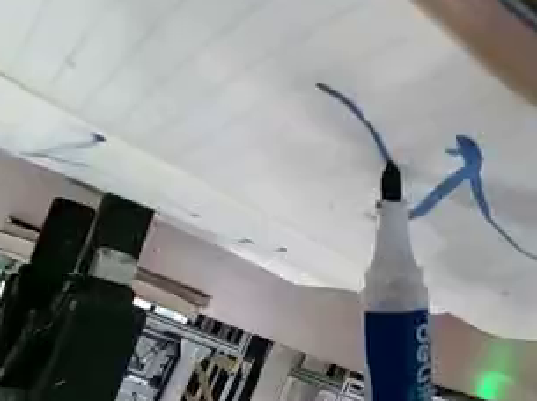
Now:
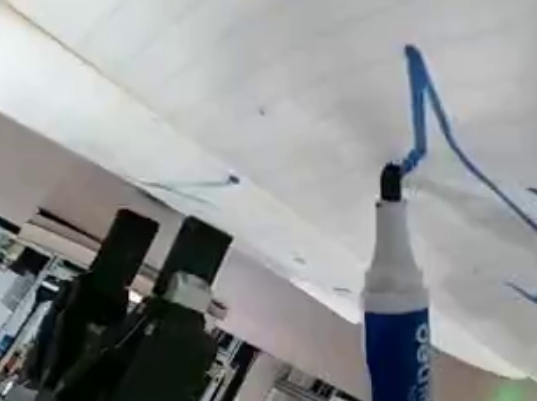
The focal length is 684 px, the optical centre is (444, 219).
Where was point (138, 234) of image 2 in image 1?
[74, 221]
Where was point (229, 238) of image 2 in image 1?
[150, 211]
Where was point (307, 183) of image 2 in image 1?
[157, 129]
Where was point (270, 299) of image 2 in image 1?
[233, 277]
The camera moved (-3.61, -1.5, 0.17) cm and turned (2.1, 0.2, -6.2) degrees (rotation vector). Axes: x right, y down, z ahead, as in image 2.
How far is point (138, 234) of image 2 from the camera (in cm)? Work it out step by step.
In image 1: (74, 221)
Lens distortion: small
Without the rotation = (74, 221) rotated by (-2.1, -0.2, 6.2) degrees = (72, 206)
Shift in x = 72 - 138 = -66 px
Pixels from centre = 72 - 444 = -372 px
Depth = (focal length * move right - pixels from centre * move ahead) / shift = (684 * (-3.61) - (-372) * 0.17) / (-66) = (-2469.24 - (-63.24)) / (-66) = -2406 / (-66) = 36.5 cm
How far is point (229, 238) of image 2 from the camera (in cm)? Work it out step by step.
In image 1: (150, 211)
Lens distortion: small
Without the rotation = (150, 211) rotated by (-2.1, -0.2, 6.2) degrees = (149, 204)
Shift in x = 149 - 229 = -80 px
Pixels from centre = 149 - 444 = -295 px
Depth = (focal length * move right - pixels from centre * move ahead) / shift = (684 * (-3.61) - (-295) * 0.17) / (-80) = (-2469.24 - (-50.15)) / (-80) = -2419.09 / (-80) = 30.2 cm
